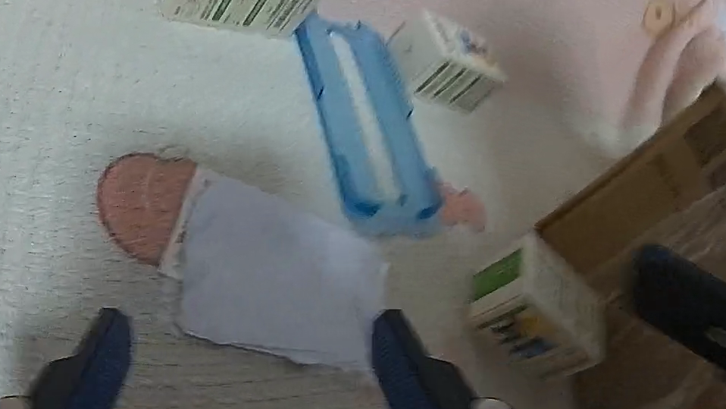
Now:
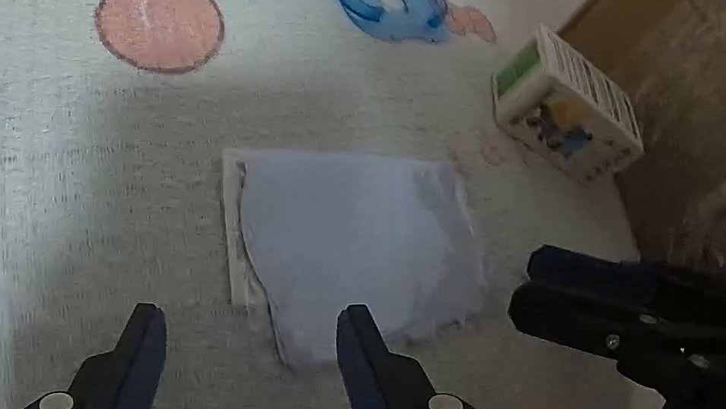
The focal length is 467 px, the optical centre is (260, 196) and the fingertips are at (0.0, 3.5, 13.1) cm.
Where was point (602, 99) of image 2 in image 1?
[572, 308]
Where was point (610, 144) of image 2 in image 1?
[570, 354]
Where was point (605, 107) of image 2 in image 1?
[573, 317]
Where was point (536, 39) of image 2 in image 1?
[520, 248]
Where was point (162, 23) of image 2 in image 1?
[162, 206]
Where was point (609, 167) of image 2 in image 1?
[564, 371]
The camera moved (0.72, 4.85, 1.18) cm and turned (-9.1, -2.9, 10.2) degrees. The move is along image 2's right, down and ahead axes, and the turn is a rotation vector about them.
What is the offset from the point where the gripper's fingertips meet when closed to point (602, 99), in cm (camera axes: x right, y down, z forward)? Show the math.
Match in image 1: (572, 308)
Lens distortion: too large to triangulate
Estimated depth ≈ 18.7 cm
Right of the camera ≈ 17.4 cm
Down from the camera ≈ -5.0 cm
Offset = (right, down, depth) - fingertips = (17.4, -5.0, 18.7) - (0.0, 3.5, 13.1) = (17.4, -8.5, 5.6) cm
Between the fingers? no
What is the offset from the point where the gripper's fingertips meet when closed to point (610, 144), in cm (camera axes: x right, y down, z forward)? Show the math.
Match in image 1: (570, 354)
Lens distortion: too large to triangulate
Estimated depth ≈ 19.1 cm
Right of the camera ≈ 18.1 cm
Down from the camera ≈ -2.7 cm
Offset = (right, down, depth) - fingertips = (18.1, -2.7, 19.1) - (0.0, 3.5, 13.1) = (18.1, -6.2, 6.0) cm
Between the fingers? no
